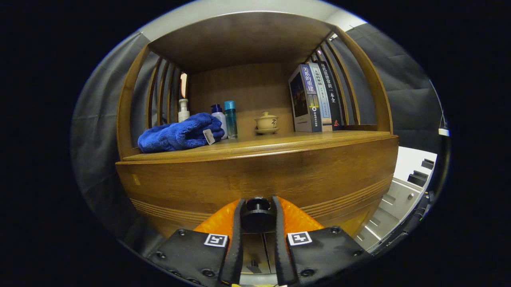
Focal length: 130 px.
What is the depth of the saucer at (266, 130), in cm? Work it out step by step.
Actual size ≈ 7.6 cm
Opposite edges: (255, 131), (278, 130)
Size in the image = sqrt((278 - 255)^2 + (131 - 130)^2) = 23 px
Depth = focal length * actual size / size in the image = 130 * 7.6 / 23 = 43.0 cm
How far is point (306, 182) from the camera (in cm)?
16.6
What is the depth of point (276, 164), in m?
0.165
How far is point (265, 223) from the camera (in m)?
0.112
